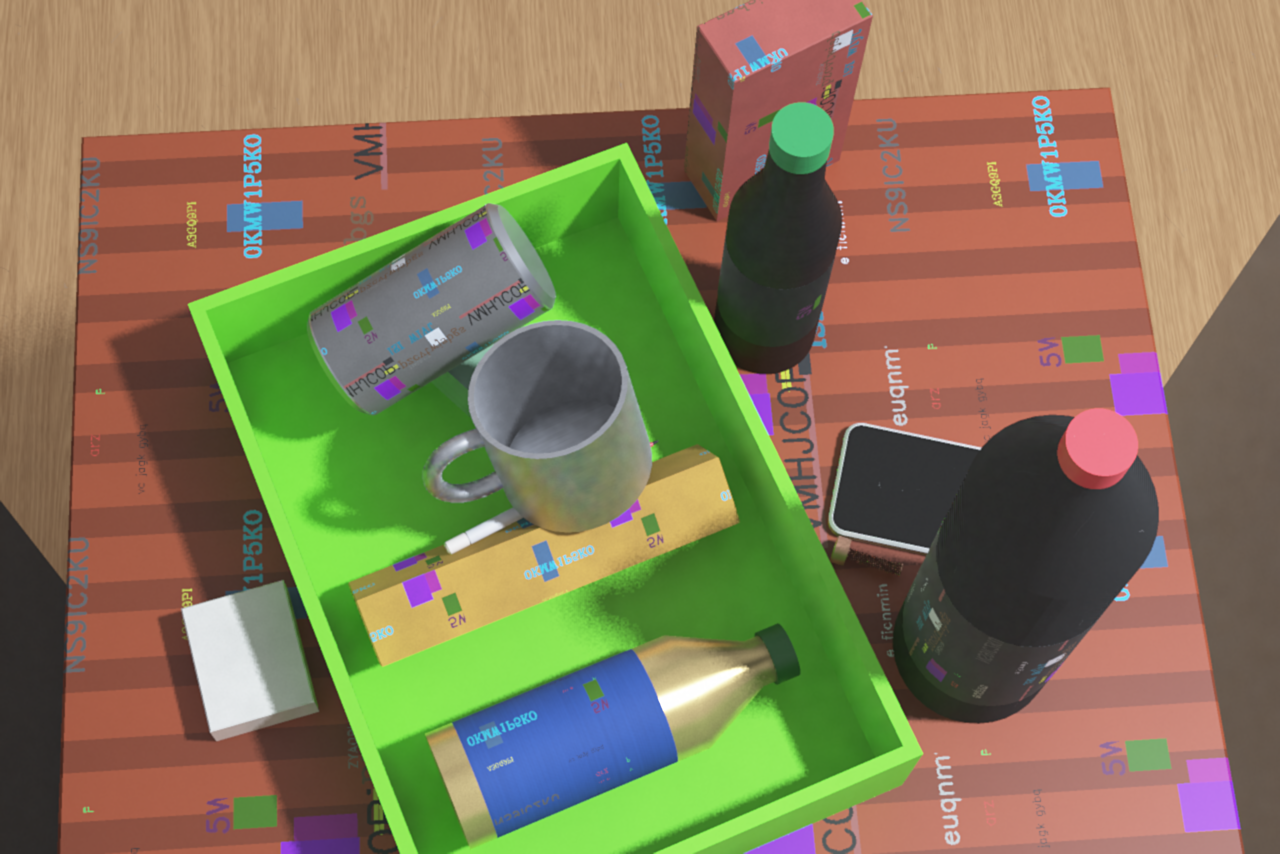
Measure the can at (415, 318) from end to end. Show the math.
Real size ~ 12.9 cm
Endpoints: (326, 372), (533, 247)
Size in the image = sqrt((533 - 326)**2 + (372 - 247)**2) = 242 px
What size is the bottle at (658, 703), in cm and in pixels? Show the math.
Real size ~ 19.6 cm
Endpoints: (447, 791), (793, 647)
Size in the image = sqrt((793 - 447)**2 + (791 - 647)**2) = 375 px
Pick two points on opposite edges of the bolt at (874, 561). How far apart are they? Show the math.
Real size ~ 3.9 cm
Endpoints: (834, 548), (900, 570)
Size in the image = sqrt((900 - 834)**2 + (570 - 548)**2) = 70 px
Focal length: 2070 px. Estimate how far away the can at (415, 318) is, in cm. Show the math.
Distance = focal length * real size / size in the image = 2070 * 12.9 / 242 = 110.3 cm
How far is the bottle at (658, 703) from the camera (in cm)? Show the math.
Distance = focal length * real size / size in the image = 2070 * 19.6 / 375 = 108.2 cm
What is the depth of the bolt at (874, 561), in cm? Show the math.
Distance = focal length * real size / size in the image = 2070 * 3.9 / 70 = 115.3 cm
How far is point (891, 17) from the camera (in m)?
2.356
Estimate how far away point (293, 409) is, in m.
1.185
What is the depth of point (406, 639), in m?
1.096
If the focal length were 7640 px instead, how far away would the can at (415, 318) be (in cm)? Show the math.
Distance = focal length * real size / size in the image = 7640 * 12.9 / 242 = 407.3 cm
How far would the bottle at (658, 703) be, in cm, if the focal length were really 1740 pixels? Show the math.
Distance = focal length * real size / size in the image = 1740 * 19.6 / 375 = 90.9 cm
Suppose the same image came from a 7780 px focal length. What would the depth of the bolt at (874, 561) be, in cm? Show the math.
Distance = focal length * real size / size in the image = 7780 * 3.9 / 70 = 433.5 cm
